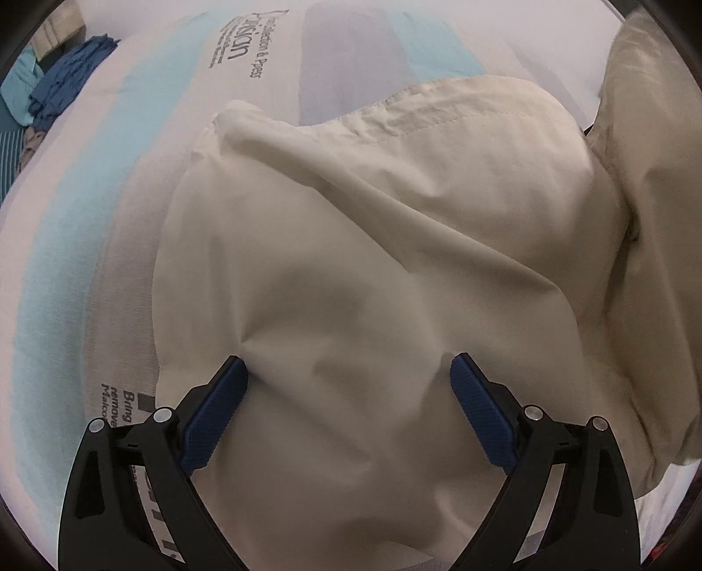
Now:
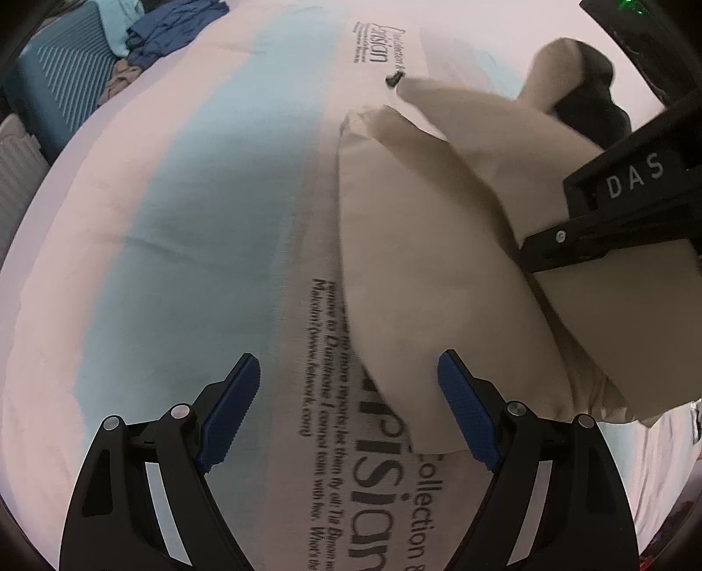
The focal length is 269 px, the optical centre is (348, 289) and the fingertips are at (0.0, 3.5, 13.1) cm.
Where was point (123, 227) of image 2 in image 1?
[11, 330]
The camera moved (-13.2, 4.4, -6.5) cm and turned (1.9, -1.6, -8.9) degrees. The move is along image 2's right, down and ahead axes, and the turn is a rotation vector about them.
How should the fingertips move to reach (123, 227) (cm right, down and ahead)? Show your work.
Same point in image 1: (11, 330)
Lens distortion: too large to triangulate
Depth ≈ 16.8 cm
Right of the camera ≈ -19.4 cm
Down from the camera ≈ -5.3 cm
Offset = (right, down, depth) − fingertips = (-19.4, -5.3, 16.8) − (0.0, 3.5, 13.1) = (-19.4, -8.8, 3.7) cm
Between the fingers? no
